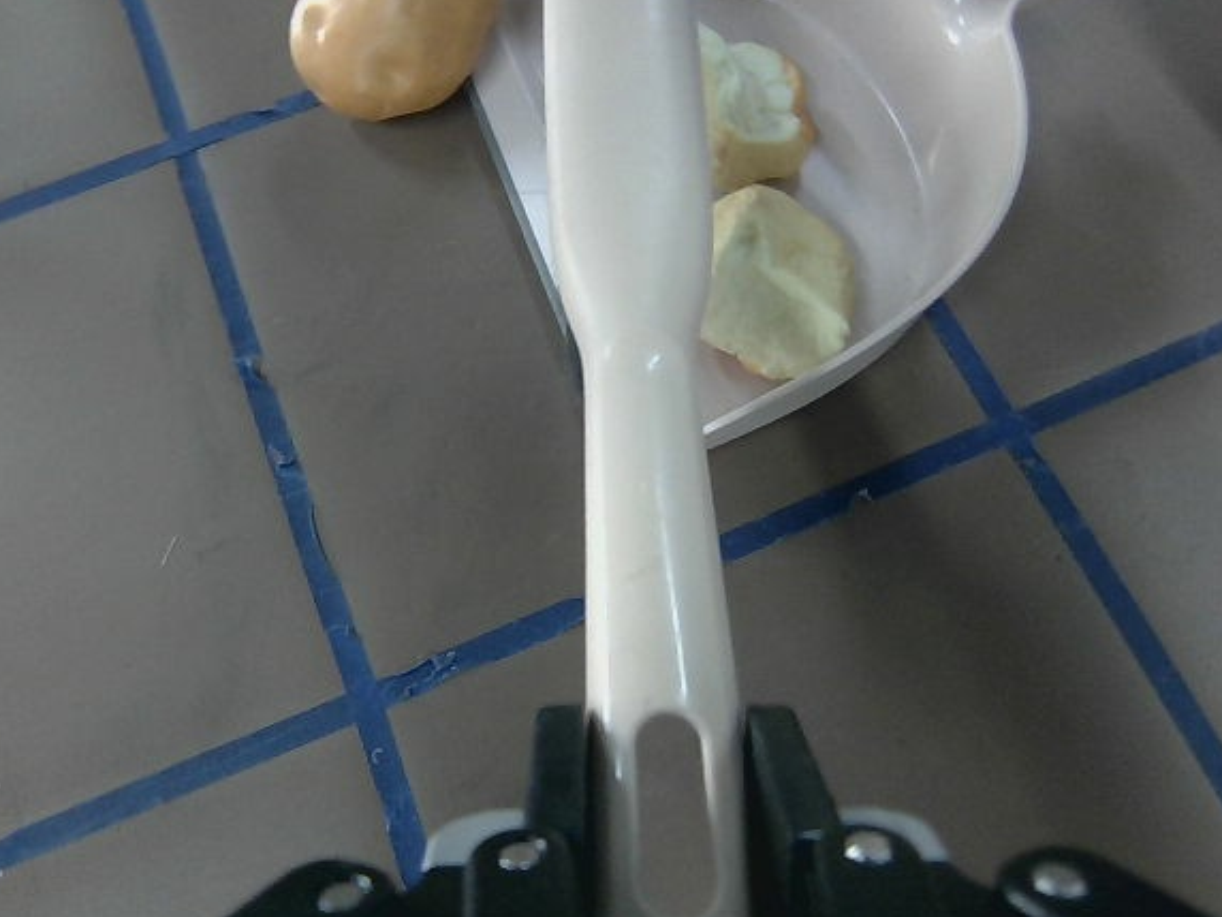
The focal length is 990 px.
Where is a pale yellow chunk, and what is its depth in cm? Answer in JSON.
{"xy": [782, 285], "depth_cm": 34.5}
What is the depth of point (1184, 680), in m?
0.31
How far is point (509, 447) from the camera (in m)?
0.35
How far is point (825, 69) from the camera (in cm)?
39.8
